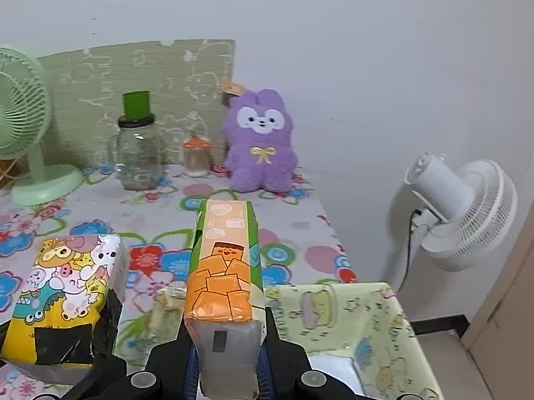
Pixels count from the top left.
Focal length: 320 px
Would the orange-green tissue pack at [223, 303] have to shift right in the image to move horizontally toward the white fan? yes
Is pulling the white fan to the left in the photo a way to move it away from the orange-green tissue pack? no
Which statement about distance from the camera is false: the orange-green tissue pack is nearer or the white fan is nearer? the white fan is nearer
